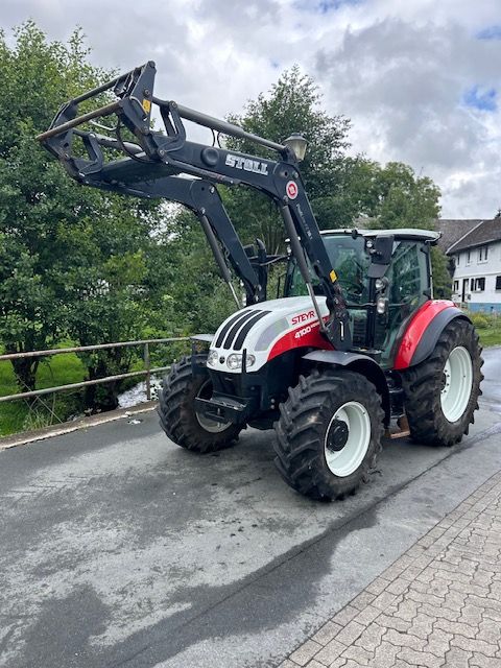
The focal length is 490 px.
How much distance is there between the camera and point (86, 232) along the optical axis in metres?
7.98

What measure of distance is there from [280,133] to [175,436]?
628 inches

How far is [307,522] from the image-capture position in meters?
3.63

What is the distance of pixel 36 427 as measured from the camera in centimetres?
674

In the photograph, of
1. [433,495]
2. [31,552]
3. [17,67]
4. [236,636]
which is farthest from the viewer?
[17,67]

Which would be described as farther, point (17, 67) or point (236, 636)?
point (17, 67)

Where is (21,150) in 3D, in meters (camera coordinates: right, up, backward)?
(-3.51, 2.80, -7.51)

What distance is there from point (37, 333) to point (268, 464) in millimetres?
4964

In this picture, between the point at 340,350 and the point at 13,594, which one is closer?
the point at 13,594

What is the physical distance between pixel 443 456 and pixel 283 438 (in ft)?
7.35

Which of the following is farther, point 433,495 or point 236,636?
point 433,495

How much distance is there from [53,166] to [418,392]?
6270mm

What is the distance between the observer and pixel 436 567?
308 cm

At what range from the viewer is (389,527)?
140 inches

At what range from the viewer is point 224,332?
4359 millimetres

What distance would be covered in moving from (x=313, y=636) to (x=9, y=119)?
8606mm

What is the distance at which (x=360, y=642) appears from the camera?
7.93 ft

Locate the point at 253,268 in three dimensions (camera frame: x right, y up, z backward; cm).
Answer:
(3, 67, -504)

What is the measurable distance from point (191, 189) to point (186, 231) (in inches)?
249

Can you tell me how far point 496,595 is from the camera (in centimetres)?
280

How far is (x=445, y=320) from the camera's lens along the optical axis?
5195 millimetres

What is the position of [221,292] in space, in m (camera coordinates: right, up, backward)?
(-0.56, 0.80, -9.58)

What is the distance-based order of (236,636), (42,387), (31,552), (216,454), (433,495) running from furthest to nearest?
1. (42,387)
2. (216,454)
3. (433,495)
4. (31,552)
5. (236,636)
